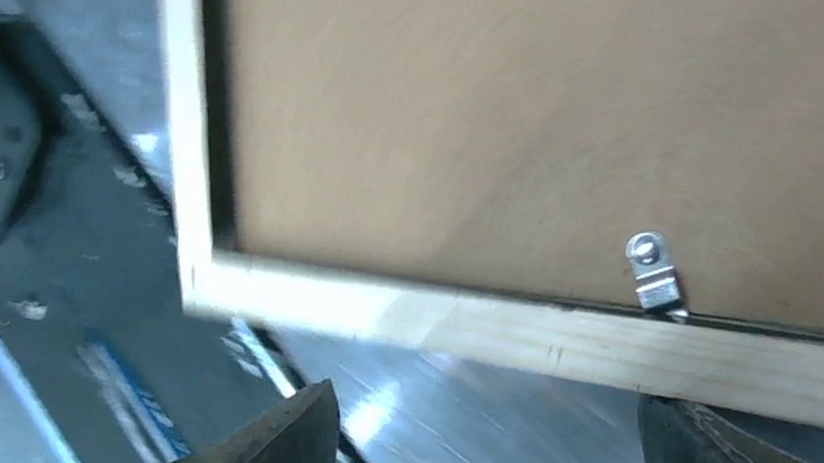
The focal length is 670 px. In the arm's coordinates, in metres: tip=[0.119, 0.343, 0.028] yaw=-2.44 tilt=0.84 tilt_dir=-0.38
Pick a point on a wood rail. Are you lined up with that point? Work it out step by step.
Wood rail: pixel (539, 342)
Going straight down, the gripper lands at: (525, 376)
Offset right in the image ≈ 0.008 m
Offset up in the image ≈ 0.011 m
Image right, in the arm's axes = (cos(yaw), sin(yaw)) = (cos(-2.44), sin(-2.44)) = (-0.764, -0.645)
Image up, in the arm's axes = (-sin(yaw), cos(yaw)) = (0.645, -0.764)
Move = offset right · image right + offset up · image up = 0.008 · (-0.764, -0.645) + 0.011 · (0.645, -0.764) = (0.001, -0.014) m
New position = tip + move = (0.119, 0.343) + (0.001, -0.014) = (0.120, 0.329) m
Length of the move = √(0.001² + (-0.014)²) = 0.014 m
Lined up (within 0.02 m)? 0.014 < 0.02, so yes
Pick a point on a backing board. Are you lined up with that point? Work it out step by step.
Backing board: pixel (695, 101)
Going straight down, the gripper lands at: (525, 376)
Offset right in the image ≈ 0.039 m
Offset up in the image ≈ 0.062 m
Image right, in the arm's axes = (cos(yaw), sin(yaw)) = (cos(-2.44), sin(-2.44)) = (-0.764, -0.645)
Image up, in the arm's axes = (-sin(yaw), cos(yaw)) = (0.645, -0.764)
Move = offset right · image right + offset up · image up = 0.039 · (-0.764, -0.645) + 0.062 · (0.645, -0.764) = (0.010, -0.073) m
New position = tip + move = (0.119, 0.343) + (0.010, -0.073) = (0.129, 0.270) m
Length of the move = √(0.010² + (-0.073)²) = 0.074 m
Lined up (within 0.02 m)? 0.074 ≥ 0.02, so no
